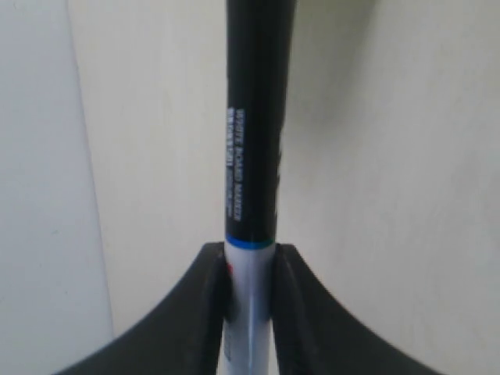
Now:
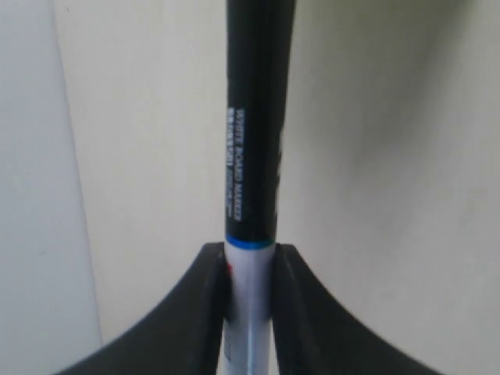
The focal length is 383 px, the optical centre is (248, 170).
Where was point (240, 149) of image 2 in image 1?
moved
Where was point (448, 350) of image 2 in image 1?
[438, 223]
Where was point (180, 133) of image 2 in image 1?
[178, 74]
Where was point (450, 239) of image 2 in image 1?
[430, 99]
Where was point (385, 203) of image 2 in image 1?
[367, 82]
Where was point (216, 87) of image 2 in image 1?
[207, 13]
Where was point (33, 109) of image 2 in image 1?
[44, 81]
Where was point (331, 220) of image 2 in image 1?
[319, 118]
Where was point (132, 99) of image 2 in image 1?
[133, 53]
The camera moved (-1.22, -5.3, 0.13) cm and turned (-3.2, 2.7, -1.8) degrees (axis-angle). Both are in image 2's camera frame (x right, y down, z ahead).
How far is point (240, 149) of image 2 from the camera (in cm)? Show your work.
In image 1: it moved, so can't triangulate
Depth ≈ 8.8 cm
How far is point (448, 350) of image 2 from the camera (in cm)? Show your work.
In image 1: (438, 223)
Lens distortion: small
With the camera's turn undone = (438, 223) rotated by (3.2, -2.7, 1.8) degrees = (414, 206)
Parallax in y = 206 - 350 = -144 px
Pixels from centre = 206 - 170 = 36 px
Depth = (focal length * move down - pixels from centre * move ahead) / parallax = (383 * (-5.3) - 36 * 0.13) / (-144) = (-2029.9 - 4.68) / (-144) = -2034.58 / (-144) = 14.1 cm
